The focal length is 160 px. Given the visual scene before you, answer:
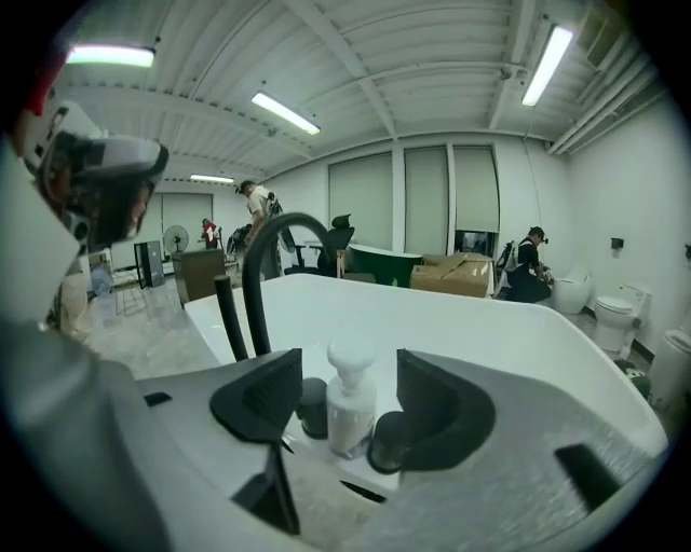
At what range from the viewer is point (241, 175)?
12.546 ft

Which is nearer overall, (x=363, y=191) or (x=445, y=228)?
(x=445, y=228)

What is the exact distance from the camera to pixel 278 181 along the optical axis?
444.6 centimetres

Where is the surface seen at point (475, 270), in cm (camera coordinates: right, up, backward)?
(120.0, 2.7, -129.0)

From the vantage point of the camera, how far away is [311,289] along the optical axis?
3.039 feet

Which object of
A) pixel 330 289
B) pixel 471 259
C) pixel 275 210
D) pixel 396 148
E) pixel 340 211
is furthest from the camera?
pixel 340 211

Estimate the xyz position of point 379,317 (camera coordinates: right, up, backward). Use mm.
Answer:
(138, -189, -670)

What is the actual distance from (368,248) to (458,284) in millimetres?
1786

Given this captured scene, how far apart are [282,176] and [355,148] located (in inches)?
97.99

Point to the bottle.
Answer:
(348, 402)

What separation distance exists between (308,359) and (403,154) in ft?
11.581

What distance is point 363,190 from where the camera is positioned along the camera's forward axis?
3.241m

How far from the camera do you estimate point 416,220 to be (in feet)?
9.363

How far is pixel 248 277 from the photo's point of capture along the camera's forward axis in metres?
0.187

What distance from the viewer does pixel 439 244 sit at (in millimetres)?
2716

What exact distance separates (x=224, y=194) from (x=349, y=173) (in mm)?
4691

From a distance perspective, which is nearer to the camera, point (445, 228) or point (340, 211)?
point (445, 228)

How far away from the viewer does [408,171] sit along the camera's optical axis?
272.8 cm
